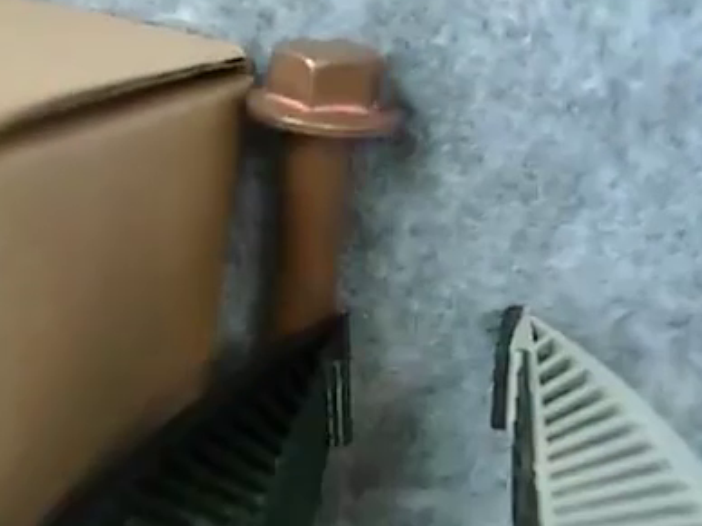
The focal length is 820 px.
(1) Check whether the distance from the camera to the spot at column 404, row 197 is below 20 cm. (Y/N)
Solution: Y
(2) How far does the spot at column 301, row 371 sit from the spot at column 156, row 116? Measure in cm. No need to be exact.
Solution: 4 cm
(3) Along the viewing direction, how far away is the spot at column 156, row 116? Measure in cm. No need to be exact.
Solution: 9 cm
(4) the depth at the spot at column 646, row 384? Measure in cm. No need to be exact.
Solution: 12 cm
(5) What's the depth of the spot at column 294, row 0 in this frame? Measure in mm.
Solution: 112 mm
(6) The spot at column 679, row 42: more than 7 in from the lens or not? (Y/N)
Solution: N
